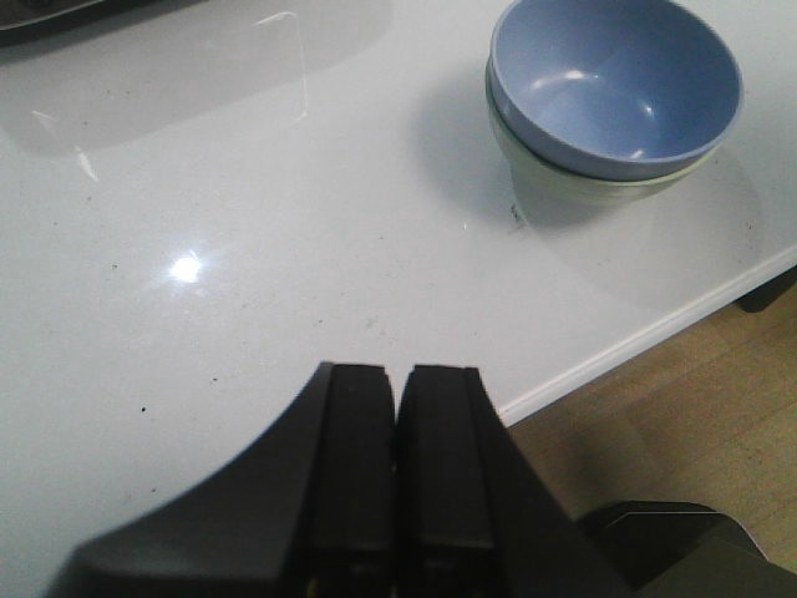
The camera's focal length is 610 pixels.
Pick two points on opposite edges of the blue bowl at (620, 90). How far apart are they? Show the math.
True size ≈ 13.0 cm
Opposite edges: (491, 90), (741, 90)
Size in pixels = 741 − 491 = 250 px
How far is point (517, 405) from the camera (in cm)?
31.4
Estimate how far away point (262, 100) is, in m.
0.404
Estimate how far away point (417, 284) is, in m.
0.343
